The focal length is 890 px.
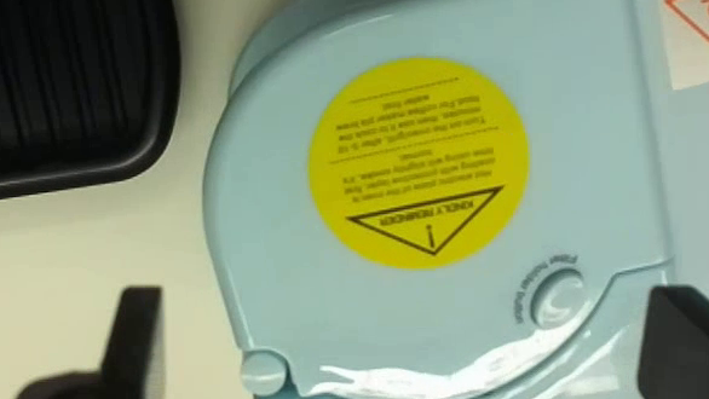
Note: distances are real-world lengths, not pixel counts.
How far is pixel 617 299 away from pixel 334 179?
9.5 centimetres

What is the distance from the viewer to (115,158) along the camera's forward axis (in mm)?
462

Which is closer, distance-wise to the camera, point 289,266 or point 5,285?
point 289,266

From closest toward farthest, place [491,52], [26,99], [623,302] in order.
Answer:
[491,52], [623,302], [26,99]

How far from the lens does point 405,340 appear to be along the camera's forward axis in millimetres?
288

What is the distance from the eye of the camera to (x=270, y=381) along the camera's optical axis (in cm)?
29.0

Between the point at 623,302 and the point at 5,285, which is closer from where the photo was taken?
the point at 623,302

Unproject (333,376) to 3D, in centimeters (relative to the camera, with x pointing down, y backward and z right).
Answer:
(5.8, -29.1, -0.7)

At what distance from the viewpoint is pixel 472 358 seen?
11.47 inches

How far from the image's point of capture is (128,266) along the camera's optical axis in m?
0.50

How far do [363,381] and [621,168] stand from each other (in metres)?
0.10

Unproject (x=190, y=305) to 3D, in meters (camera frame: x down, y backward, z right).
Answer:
(0.061, -0.505, -0.095)

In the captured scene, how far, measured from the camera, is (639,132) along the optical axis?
276 mm

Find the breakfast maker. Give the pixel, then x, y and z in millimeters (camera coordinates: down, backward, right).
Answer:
(604,129), at (-20, -275, 72)

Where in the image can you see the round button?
(559, 298)

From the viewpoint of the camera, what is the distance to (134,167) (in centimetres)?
46.4

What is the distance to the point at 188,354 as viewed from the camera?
20.22 inches

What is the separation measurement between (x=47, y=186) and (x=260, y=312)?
23.1 cm

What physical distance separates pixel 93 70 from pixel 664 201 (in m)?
0.30
